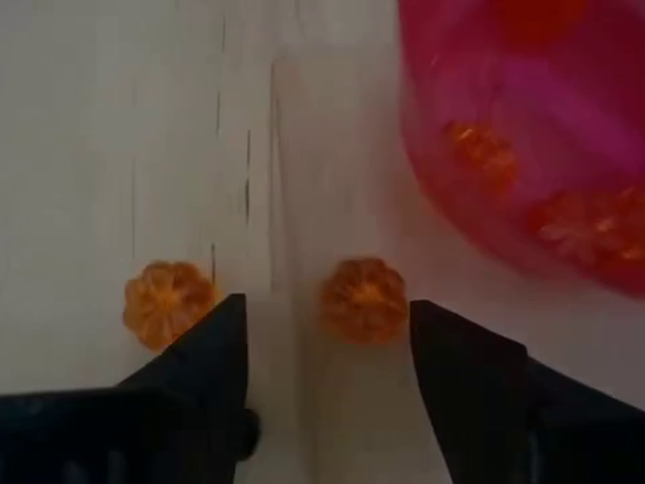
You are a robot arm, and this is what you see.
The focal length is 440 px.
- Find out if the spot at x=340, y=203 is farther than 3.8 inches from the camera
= yes
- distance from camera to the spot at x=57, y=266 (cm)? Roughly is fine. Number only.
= 12
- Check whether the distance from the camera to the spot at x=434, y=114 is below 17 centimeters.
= yes
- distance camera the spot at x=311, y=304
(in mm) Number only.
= 120
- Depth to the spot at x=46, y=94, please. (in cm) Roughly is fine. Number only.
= 13
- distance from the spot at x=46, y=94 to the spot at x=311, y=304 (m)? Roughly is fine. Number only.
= 0.10
